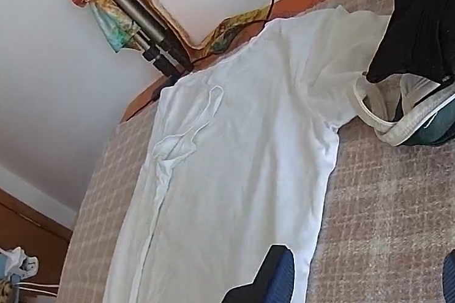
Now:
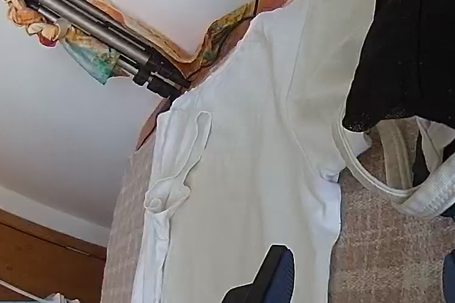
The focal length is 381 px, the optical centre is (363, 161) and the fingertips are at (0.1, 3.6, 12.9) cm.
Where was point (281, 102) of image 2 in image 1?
[295, 83]
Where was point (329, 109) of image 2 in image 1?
[341, 86]
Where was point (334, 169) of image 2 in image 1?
[338, 123]
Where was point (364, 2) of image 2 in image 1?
[369, 22]
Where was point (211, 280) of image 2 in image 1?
[218, 207]
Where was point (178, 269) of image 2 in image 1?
[177, 207]
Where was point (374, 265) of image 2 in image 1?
[359, 183]
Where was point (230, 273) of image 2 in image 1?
[238, 199]
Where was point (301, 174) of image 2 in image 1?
[311, 128]
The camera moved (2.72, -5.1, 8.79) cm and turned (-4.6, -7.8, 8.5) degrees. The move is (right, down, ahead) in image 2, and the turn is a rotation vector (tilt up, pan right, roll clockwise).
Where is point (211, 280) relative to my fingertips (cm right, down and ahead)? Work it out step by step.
Match in image 1: (218, 207)
Lens distortion: large, but it mostly cancels out here
Without the rotation = (218, 207) rotated by (4.6, 7.8, -8.5) degrees = (281, 191)
Parallax in y = 191 - 280 = -89 px
Pixels from centre = 191 - 161 = 30 px
Depth = (focal length * move down - pixels from centre * move ahead) / parallax = (381 * (-5.1) - 30 * 8.79) / (-89) = (-1943.1 - 263.7) / (-89) = -2206.8 / (-89) = 24.8 cm
Right of the camera: about -10.9 cm
Down from the camera: about 8.6 cm
Offset = (right, down, depth) - fingertips = (-10.9, 8.6, 24.8) - (0.1, 3.6, 12.9) = (-11.0, 5.0, 11.9) cm
Between the fingers? no
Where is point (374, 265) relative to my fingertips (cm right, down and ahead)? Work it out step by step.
Match in image 1: (359, 183)
Lens distortion: small
Without the rotation = (359, 183) rotated by (4.6, 7.8, -8.5) degrees = (412, 149)
Parallax in y = 149 - 265 = -116 px
Pixels from centre = 149 - 161 = -12 px
Depth = (focal length * move down - pixels from centre * move ahead) / parallax = (381 * (-5.1) - (-12) * 8.79) / (-116) = (-1943.1 - (-105.48)) / (-116) = -1837.62 / (-116) = 15.8 cm
Right of the camera: about 0.5 cm
Down from the camera: about 4.5 cm
Offset = (right, down, depth) - fingertips = (0.5, 4.5, 15.8) - (0.1, 3.6, 12.9) = (0.4, 0.9, 2.9) cm
Between the fingers? no
